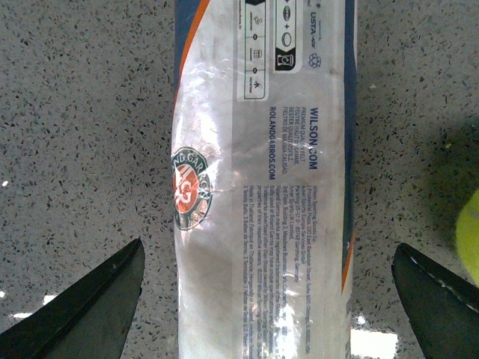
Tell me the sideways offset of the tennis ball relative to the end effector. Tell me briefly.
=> Looks like 9.9 cm right.
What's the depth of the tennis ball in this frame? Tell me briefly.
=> It's 14.0 cm away.
